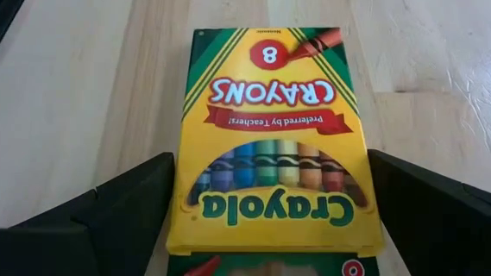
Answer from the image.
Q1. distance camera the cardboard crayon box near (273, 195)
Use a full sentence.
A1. The cardboard crayon box near (273, 195) sits 3.7 inches from the camera.

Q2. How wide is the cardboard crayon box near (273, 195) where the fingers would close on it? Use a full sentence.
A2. The span of the cardboard crayon box near (273, 195) from edge to edge is 2.6 inches.

